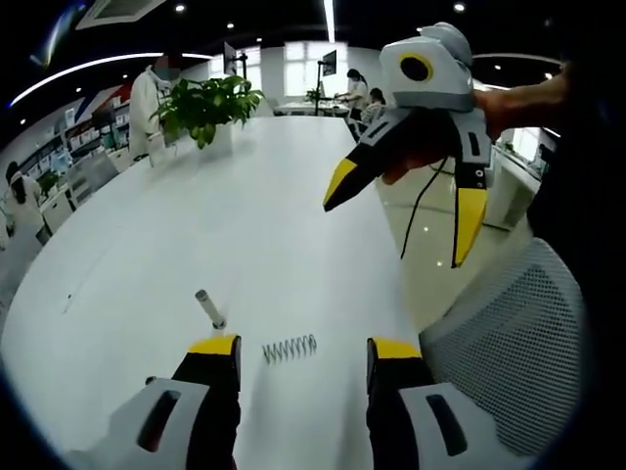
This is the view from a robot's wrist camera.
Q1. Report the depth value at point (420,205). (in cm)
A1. Point (420,205) sits about 203.3 centimetres away.

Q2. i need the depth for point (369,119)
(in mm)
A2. 2355 millimetres or so.

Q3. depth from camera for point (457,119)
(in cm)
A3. Somewhere near 10.9 centimetres.

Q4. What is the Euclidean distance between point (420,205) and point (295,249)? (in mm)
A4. I'd say 2191 millimetres.

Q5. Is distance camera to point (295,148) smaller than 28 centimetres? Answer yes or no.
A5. No

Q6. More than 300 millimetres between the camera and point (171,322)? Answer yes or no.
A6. No

